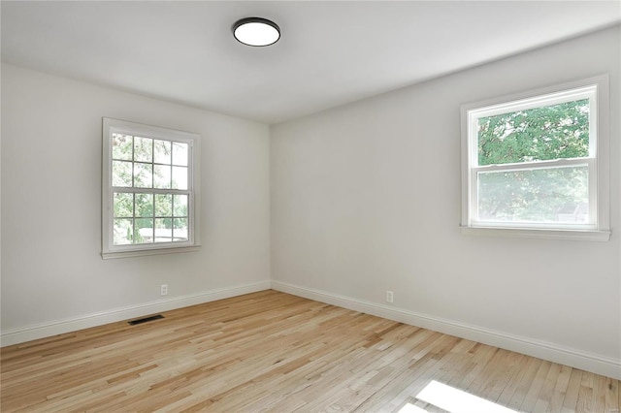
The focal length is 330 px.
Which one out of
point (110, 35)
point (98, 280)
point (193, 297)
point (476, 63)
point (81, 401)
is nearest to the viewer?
point (81, 401)

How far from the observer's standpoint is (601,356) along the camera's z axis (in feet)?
8.45

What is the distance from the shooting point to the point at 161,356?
9.61 feet

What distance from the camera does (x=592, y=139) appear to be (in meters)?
2.66

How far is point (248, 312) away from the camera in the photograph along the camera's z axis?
4191 mm

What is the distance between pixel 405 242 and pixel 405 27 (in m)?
2.19

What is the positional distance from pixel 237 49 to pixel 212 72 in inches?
23.4

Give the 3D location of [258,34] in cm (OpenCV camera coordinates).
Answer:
(-40, -133, 259)

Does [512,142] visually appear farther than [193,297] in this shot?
No

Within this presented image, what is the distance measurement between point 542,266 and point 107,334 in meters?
4.19

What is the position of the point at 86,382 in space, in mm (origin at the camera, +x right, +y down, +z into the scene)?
(-1663, 1309, 2490)

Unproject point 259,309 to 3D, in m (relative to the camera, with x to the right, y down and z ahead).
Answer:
(-0.66, 1.33, 4.32)

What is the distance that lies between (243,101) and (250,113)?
1.82 ft

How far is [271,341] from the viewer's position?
3264mm

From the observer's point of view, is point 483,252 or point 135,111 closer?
point 483,252

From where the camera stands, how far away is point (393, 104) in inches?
153

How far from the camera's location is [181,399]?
2250mm

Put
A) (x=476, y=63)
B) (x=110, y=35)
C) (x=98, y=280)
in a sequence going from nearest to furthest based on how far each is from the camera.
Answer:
(x=110, y=35), (x=476, y=63), (x=98, y=280)

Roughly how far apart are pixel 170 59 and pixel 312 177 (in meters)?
2.40

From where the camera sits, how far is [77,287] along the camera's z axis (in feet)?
11.8

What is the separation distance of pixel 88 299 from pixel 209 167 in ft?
7.04

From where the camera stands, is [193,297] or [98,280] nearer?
[98,280]

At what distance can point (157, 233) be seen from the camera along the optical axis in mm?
4211
